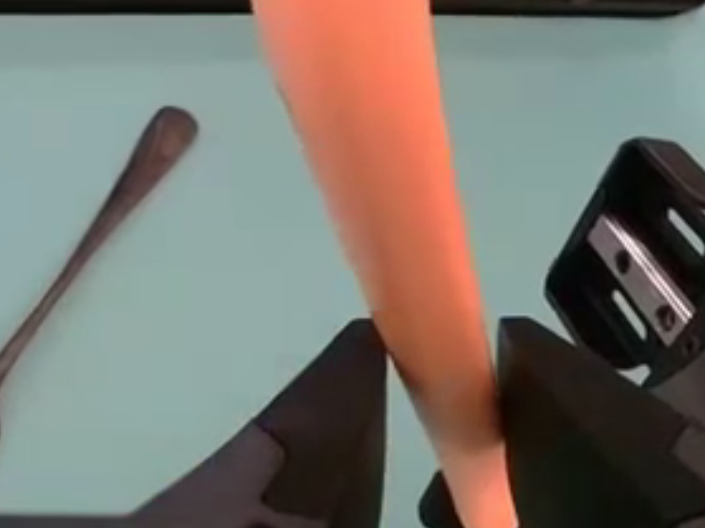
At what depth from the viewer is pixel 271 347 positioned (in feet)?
1.04

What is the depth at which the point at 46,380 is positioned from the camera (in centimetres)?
27.6

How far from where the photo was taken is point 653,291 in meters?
0.20

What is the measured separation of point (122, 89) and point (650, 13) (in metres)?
0.38

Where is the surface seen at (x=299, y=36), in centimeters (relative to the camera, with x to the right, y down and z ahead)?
(-0.5, -2.0, 7.2)

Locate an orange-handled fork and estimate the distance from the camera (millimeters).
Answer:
[342,46], 72 millimeters

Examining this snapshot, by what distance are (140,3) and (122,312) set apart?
143 millimetres

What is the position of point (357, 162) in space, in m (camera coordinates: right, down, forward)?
(0.000, -0.010, 0.080)

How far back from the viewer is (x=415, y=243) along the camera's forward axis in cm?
8.6

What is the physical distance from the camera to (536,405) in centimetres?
8.7

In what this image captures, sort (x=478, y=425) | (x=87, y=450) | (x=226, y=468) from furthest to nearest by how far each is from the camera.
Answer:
(x=87, y=450) > (x=478, y=425) > (x=226, y=468)

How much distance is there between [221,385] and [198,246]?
5.6cm

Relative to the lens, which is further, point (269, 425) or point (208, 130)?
point (208, 130)

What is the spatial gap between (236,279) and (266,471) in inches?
10.26

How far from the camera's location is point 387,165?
0.08m

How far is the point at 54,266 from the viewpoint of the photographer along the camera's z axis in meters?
0.29

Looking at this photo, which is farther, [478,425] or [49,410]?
[49,410]

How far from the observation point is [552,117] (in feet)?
1.49
